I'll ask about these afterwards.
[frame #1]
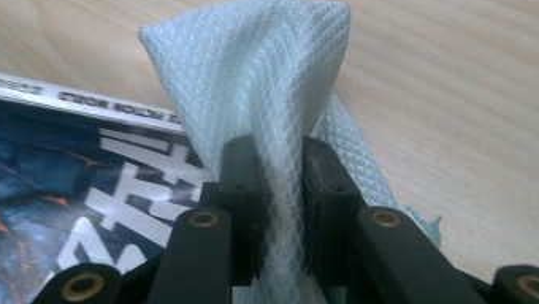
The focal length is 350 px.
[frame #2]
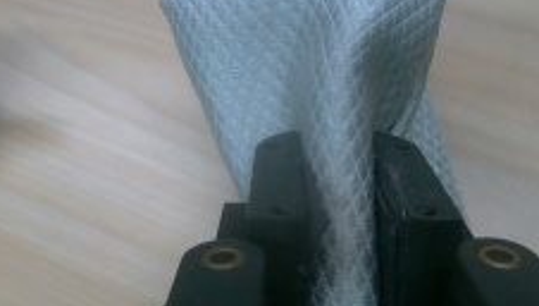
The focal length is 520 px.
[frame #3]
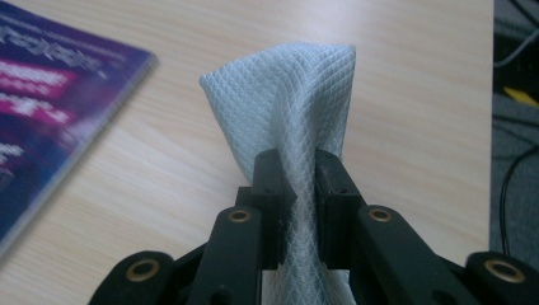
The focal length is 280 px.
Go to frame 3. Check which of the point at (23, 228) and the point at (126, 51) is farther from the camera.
the point at (126, 51)

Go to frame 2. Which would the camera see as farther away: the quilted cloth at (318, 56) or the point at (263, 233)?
the quilted cloth at (318, 56)

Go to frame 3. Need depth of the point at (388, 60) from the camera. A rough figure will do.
9 inches

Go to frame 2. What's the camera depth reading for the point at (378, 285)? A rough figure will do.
3 inches

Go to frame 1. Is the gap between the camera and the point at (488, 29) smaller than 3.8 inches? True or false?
false

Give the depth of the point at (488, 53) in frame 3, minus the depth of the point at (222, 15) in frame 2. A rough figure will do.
5 inches

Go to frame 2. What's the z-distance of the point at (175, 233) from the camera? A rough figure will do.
6 inches

